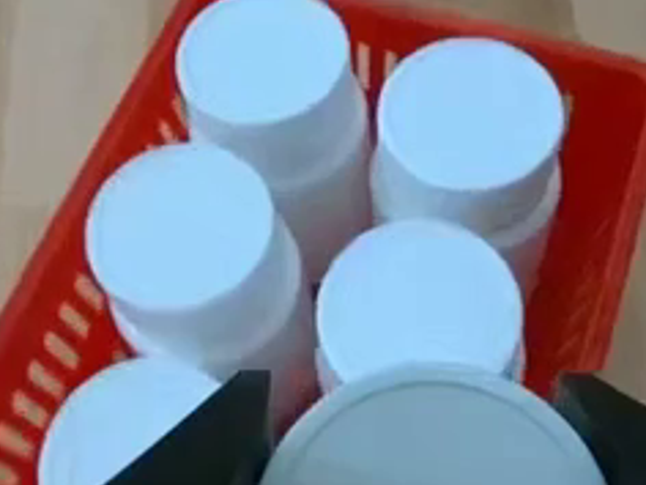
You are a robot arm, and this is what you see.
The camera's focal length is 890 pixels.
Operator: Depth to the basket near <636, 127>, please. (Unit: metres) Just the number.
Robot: 0.186
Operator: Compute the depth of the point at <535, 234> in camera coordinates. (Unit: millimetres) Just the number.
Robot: 175
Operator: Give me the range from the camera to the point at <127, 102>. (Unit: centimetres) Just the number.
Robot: 19.6
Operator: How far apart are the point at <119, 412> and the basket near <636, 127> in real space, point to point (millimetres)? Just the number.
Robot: 119
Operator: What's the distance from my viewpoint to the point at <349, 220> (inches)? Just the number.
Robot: 7.7
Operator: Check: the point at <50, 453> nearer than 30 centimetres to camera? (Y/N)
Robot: Y
